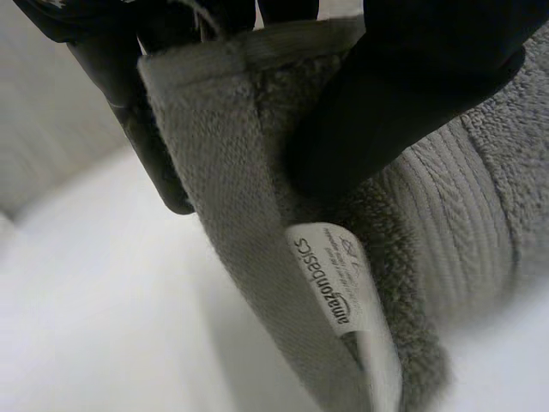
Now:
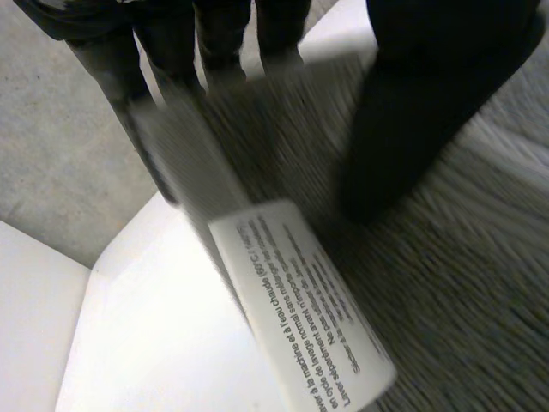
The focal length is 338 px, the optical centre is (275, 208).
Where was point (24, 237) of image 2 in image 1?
out of view
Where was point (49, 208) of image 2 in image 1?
out of view
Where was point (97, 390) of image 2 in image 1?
[13, 324]
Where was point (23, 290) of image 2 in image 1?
out of view
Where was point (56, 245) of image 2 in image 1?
out of view
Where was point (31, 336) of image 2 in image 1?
out of view
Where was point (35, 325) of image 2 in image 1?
out of view
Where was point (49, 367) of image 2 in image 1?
out of view
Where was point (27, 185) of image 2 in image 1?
out of view
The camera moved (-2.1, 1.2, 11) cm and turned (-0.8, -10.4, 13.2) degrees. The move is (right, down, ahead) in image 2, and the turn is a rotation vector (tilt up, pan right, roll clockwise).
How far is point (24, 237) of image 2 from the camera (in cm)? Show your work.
In image 1: out of view, so can't triangulate
Depth by eye ≈ 48.9 cm
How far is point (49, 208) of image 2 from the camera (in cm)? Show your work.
In image 1: out of view, so can't triangulate
Depth by eye ≈ 51.0 cm
